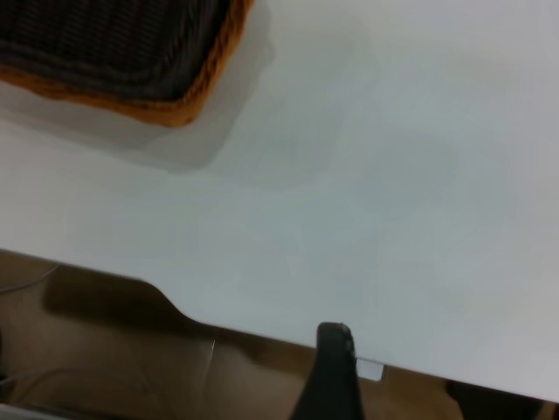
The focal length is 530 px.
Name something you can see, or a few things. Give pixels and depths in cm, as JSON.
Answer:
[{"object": "brown floor", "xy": [131, 367], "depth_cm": 116.3}]

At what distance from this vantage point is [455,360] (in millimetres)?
442

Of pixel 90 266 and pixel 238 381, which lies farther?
pixel 238 381

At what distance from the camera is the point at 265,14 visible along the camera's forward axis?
1.691 feet

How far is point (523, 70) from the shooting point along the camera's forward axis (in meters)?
0.500

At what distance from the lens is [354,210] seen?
470mm

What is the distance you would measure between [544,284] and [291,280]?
21.4 centimetres

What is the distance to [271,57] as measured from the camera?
505 mm

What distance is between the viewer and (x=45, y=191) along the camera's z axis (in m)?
0.473

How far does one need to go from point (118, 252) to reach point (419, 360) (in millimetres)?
270

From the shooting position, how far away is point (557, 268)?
0.456m

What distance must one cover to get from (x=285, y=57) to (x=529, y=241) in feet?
0.900

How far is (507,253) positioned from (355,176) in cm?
14.6

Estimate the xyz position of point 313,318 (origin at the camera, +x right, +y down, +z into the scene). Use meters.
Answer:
(0.032, 0.088, 0.449)

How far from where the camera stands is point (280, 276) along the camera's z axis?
0.456m

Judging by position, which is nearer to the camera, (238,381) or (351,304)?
(351,304)

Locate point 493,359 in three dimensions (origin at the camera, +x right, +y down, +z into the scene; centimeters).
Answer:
(18.0, 11.9, 44.2)
